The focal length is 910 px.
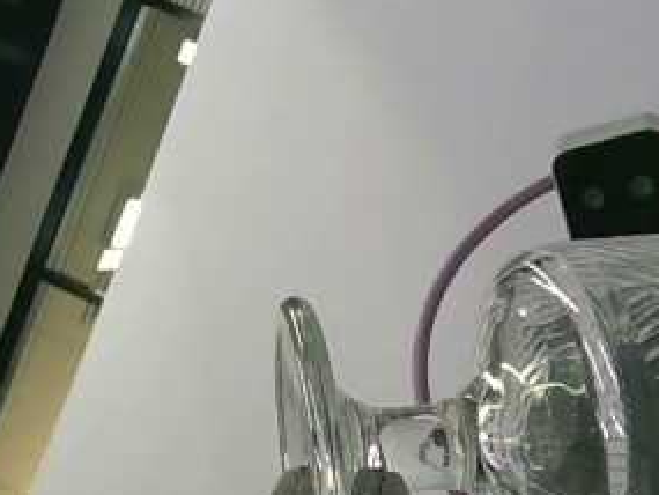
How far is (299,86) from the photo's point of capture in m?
0.833

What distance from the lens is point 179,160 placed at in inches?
33.95

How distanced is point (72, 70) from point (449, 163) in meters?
2.292

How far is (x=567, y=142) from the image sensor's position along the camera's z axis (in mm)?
353

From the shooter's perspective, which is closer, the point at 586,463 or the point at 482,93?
the point at 586,463

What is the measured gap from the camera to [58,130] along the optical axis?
9.476 feet

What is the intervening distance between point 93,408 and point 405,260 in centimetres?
34.3

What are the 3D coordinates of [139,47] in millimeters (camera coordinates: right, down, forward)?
(-584, -612, 2957)

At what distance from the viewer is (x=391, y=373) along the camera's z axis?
0.826m

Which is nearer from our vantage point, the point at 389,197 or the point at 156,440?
the point at 389,197

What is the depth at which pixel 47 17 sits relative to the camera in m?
2.873

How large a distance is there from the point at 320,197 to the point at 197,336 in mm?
177

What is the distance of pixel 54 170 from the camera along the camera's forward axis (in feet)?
9.482

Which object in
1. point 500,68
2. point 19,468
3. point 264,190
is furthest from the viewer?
point 19,468

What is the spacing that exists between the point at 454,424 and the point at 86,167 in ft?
9.629

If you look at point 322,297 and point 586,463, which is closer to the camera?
point 586,463

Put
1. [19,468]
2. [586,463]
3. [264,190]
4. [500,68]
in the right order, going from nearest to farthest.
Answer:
1. [586,463]
2. [500,68]
3. [264,190]
4. [19,468]

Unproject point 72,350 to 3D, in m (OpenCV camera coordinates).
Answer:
(-0.813, 0.331, 2.920)

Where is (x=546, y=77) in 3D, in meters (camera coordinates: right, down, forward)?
(0.185, -0.143, 0.784)

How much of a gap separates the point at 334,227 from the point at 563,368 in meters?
0.682

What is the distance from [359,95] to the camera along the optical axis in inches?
32.29

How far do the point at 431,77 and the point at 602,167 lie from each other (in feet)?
1.571

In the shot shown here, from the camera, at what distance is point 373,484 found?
129mm
